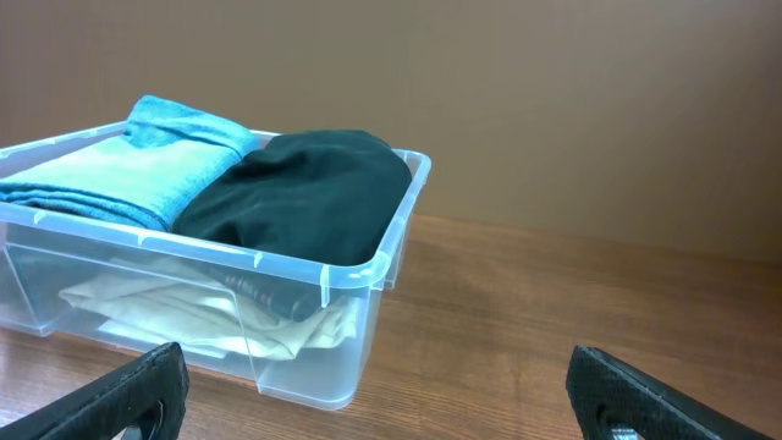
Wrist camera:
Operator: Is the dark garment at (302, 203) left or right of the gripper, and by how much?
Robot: 6.3 cm left, more or less.
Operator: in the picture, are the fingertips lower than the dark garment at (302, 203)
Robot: Yes.
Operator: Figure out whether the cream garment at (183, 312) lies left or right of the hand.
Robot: For the cream garment at (183, 312), it's left.
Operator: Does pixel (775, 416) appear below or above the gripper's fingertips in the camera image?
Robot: In the camera image, pixel (775, 416) is below the gripper's fingertips.
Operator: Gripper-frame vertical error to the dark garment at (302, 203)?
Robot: Go 3.9 cm down.
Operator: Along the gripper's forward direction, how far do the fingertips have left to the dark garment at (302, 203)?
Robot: It's 19.6 cm.
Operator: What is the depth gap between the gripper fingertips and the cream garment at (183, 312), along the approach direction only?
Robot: About 16.0 cm.
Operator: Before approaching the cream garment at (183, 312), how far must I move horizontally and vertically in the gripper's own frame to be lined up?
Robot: Shift 14.9 cm left and 11.0 cm down.
